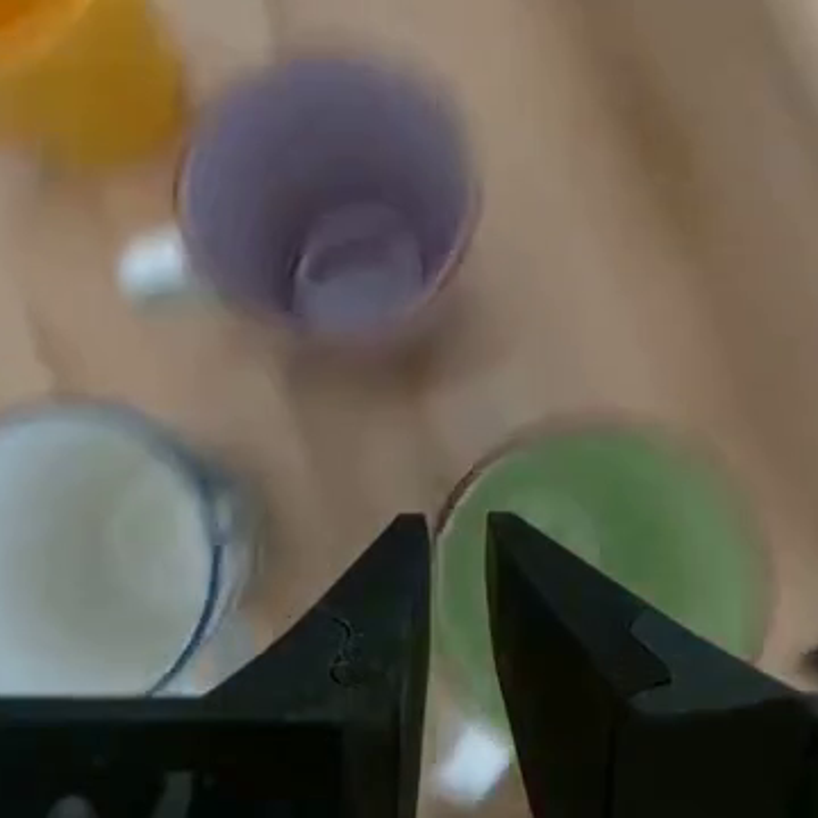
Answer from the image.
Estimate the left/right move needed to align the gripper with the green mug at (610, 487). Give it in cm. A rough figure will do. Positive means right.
4
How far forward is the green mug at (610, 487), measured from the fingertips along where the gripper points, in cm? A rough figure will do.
7
